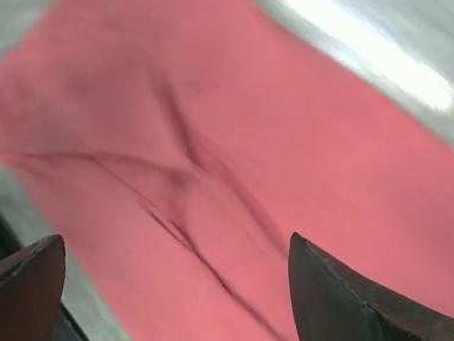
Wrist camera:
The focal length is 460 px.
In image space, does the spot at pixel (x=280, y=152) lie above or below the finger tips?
above
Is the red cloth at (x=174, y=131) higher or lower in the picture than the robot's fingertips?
higher
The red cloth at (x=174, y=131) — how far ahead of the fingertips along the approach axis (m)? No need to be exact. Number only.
0.18
